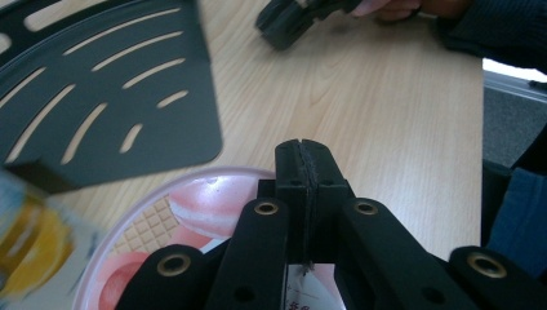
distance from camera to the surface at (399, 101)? Looks like 225 mm.
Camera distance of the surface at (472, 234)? The depth is 168 mm.
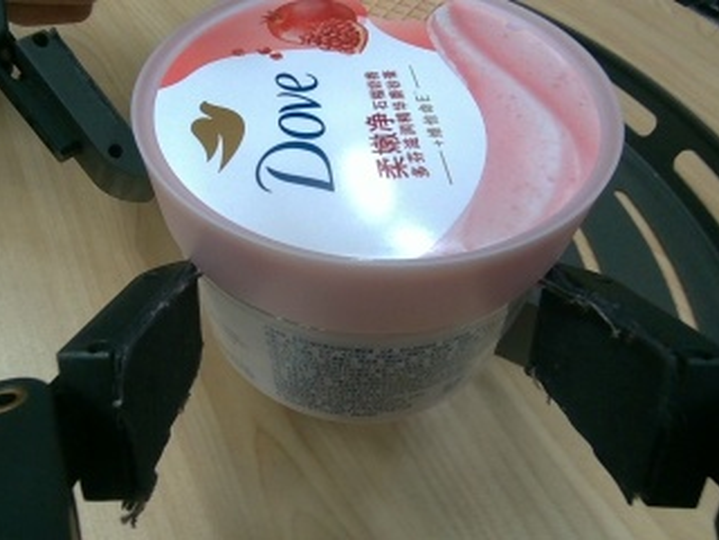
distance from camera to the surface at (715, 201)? Looks like 284 mm.
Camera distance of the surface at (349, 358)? The depth is 83 mm.
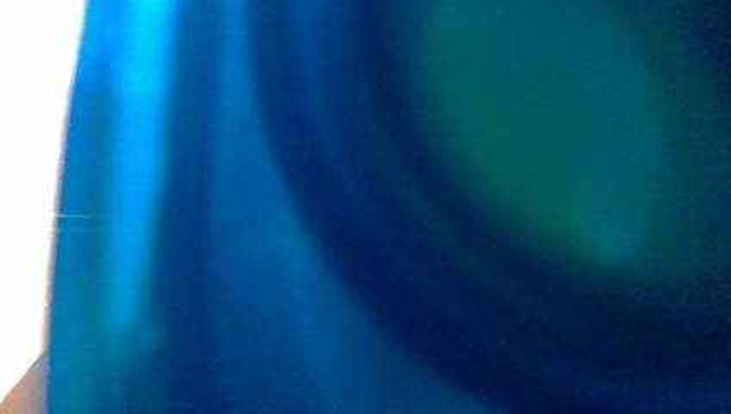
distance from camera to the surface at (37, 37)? Looks like 261 mm.
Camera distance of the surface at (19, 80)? The depth is 250 mm.
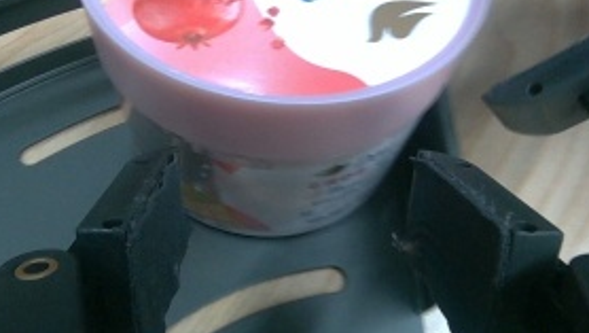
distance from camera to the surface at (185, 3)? Looks like 96 mm.
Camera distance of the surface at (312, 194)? The depth is 120 mm.
